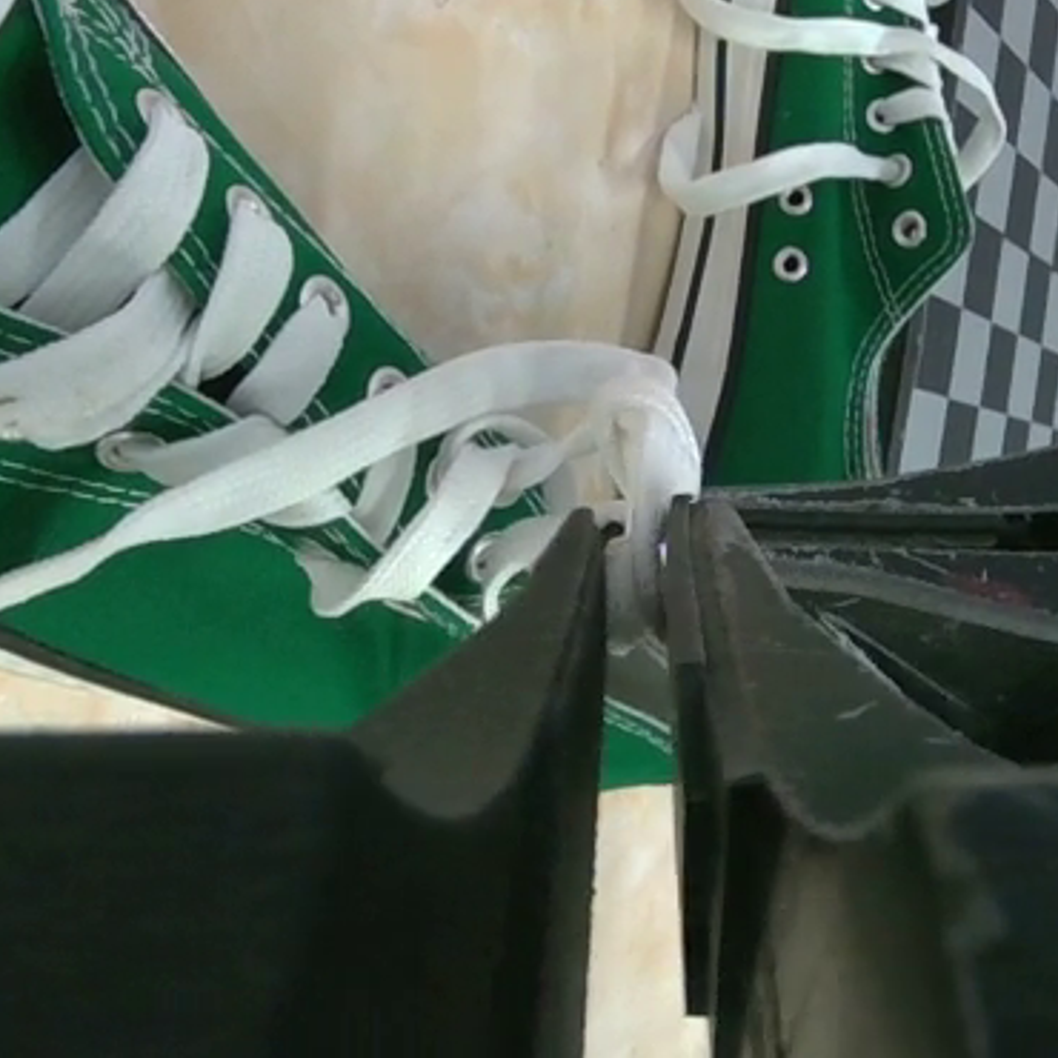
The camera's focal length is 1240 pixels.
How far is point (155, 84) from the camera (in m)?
0.169
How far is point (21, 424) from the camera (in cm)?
14.9
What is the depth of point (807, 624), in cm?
10.8
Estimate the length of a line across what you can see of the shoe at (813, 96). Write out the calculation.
Physical span ≈ 8.7 cm
Edge pixels: (697, 95), (994, 100)
Span in the image = √((994 - 697)² + (100 - 95)²) = 297 px
